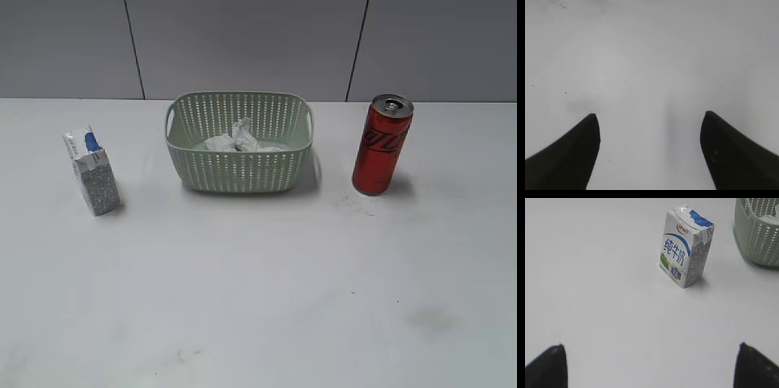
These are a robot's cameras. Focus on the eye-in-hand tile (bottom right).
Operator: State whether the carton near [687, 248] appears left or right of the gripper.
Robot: right
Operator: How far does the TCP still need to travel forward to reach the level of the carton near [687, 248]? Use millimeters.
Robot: 325 mm
